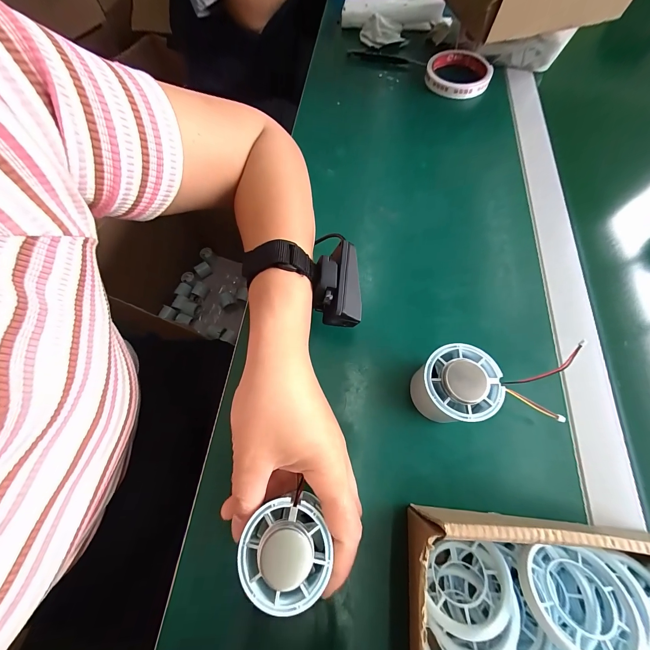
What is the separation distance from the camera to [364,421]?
9.62 inches

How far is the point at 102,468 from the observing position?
0.21 m

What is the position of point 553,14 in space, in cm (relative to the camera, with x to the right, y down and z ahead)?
(27.6, -37.5, 34.0)

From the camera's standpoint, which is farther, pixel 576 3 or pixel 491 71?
pixel 491 71

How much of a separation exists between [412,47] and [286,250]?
1.706 feet

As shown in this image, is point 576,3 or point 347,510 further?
point 576,3

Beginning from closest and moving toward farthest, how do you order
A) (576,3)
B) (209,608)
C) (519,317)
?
(209,608), (519,317), (576,3)

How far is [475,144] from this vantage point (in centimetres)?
37.0

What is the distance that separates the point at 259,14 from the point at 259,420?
685 mm

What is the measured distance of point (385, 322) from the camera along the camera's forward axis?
280mm

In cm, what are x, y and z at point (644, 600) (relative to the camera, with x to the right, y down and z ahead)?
(18.1, 15.6, 16.0)

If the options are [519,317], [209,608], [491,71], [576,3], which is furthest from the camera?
[491,71]

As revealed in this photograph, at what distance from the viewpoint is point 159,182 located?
0.21 m

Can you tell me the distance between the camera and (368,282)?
292 millimetres

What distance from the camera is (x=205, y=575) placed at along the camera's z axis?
215 millimetres

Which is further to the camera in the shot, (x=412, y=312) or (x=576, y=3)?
(x=576, y=3)

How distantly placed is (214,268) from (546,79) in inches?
59.82

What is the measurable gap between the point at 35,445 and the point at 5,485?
21 millimetres

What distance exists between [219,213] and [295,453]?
1.06 meters

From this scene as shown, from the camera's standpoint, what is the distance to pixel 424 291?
28.9 cm

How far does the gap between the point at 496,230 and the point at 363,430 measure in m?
0.26

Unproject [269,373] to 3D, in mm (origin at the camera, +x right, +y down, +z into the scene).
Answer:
(-34, 30, 176)

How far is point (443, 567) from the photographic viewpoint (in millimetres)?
193
